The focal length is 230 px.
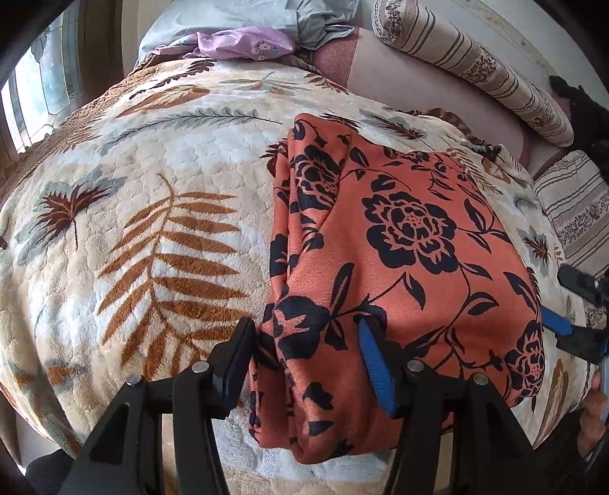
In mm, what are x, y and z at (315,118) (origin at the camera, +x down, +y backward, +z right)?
(-124, -176, 10)

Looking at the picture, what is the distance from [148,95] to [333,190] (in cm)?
43.9

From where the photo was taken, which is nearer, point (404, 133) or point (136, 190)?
point (136, 190)

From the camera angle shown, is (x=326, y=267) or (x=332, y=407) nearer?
(x=332, y=407)

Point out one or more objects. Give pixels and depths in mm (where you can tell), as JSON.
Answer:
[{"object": "purple cloth", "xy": [243, 41]}, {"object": "leaf-patterned blanket", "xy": [152, 228], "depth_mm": 144}, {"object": "striped bolster", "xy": [475, 64]}, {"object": "striped cushion", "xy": [574, 205]}]

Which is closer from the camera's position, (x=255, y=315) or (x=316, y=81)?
(x=255, y=315)

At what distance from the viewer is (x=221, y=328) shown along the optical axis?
12.3 cm

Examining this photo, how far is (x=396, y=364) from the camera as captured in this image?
0.238ft

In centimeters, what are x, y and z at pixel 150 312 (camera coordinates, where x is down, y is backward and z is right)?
(2.9, -11.1, -8.8)

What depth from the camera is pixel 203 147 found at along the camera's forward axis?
0.213 meters

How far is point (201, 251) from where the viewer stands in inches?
5.70

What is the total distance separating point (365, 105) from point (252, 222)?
412mm

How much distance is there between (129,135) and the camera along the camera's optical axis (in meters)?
0.210

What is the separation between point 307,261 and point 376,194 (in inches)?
3.08

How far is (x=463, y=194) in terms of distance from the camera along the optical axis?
17.5 cm

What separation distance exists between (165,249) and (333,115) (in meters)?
0.320

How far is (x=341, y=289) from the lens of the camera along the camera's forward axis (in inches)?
4.13

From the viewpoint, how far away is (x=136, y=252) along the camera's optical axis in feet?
0.427
